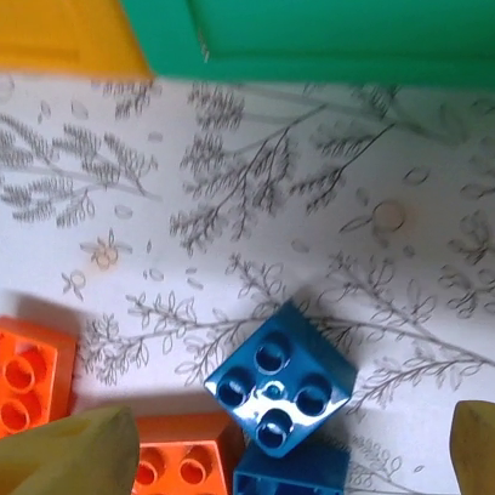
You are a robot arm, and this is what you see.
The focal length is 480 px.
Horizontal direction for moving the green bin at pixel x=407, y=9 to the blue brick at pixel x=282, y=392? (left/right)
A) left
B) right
A)
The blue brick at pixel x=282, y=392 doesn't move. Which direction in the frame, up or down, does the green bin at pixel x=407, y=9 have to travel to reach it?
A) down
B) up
A)
